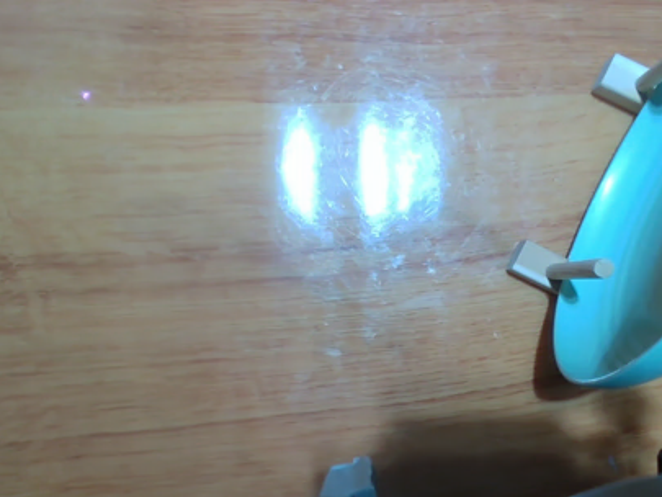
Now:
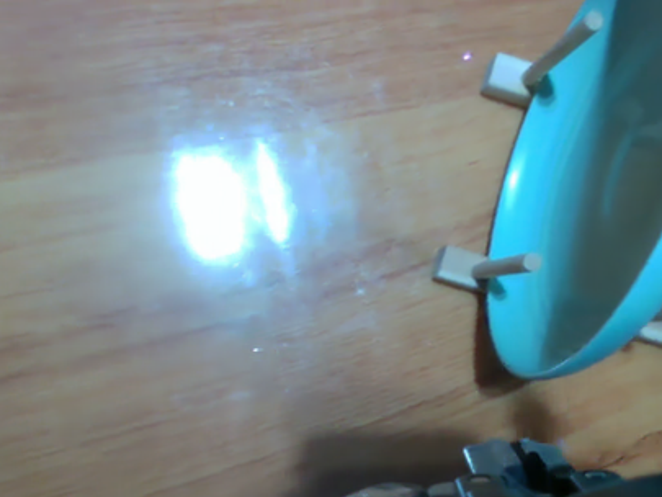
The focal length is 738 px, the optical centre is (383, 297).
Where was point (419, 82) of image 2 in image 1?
[530, 71]
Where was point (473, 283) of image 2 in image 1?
[546, 282]
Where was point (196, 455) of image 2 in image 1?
[248, 397]
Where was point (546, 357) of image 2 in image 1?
[603, 366]
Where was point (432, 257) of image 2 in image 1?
[510, 250]
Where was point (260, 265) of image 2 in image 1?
[340, 228]
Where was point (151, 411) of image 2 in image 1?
[214, 347]
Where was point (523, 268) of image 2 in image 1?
[594, 274]
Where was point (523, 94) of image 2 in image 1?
[635, 99]
